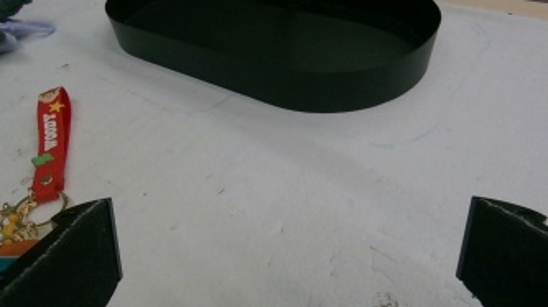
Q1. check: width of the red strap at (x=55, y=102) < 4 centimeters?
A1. yes

